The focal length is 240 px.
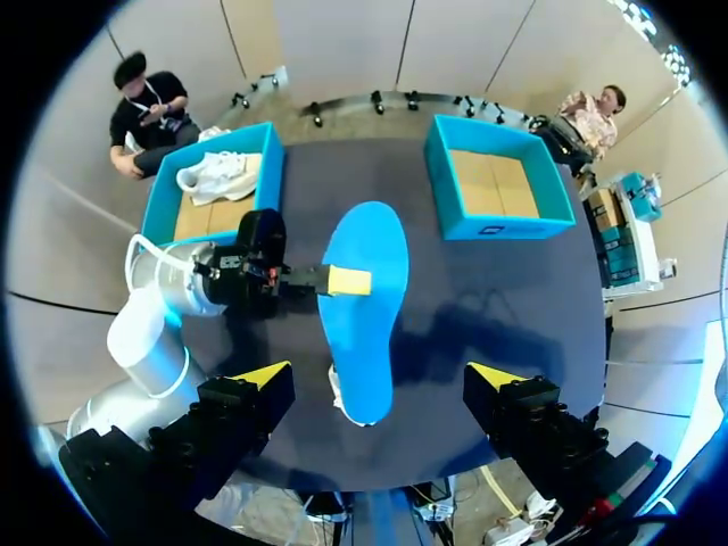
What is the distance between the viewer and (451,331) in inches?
21.35

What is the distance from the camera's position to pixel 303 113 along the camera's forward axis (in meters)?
1.51

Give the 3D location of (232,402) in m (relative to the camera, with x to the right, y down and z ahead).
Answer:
(-0.049, 0.040, 0.060)

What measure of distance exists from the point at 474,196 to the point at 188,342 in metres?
0.89

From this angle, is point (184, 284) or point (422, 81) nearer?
point (184, 284)

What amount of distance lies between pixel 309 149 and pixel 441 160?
37.0 cm

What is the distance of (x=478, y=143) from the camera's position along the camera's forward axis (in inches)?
23.37

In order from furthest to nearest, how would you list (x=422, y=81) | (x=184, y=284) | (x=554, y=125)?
(x=422, y=81)
(x=554, y=125)
(x=184, y=284)

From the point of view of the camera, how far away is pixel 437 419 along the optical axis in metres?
0.50

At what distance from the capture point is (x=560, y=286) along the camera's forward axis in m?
0.59

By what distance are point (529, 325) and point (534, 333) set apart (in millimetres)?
30

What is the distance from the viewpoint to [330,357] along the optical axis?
1.667 feet

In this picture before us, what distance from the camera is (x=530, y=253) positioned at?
23.64 inches

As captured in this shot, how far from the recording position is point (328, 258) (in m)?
0.24

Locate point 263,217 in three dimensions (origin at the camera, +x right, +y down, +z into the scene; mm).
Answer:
(-125, -66, 229)

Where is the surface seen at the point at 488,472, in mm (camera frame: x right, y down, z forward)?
(693, 1238, 1042)

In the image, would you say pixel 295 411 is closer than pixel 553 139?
Yes

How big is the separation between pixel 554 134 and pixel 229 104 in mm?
2649

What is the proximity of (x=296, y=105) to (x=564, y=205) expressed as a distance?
1.83 metres

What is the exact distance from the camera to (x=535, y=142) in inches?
21.61

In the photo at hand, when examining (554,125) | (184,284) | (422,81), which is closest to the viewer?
(184,284)

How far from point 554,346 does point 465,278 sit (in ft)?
1.22

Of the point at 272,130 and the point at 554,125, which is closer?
the point at 272,130
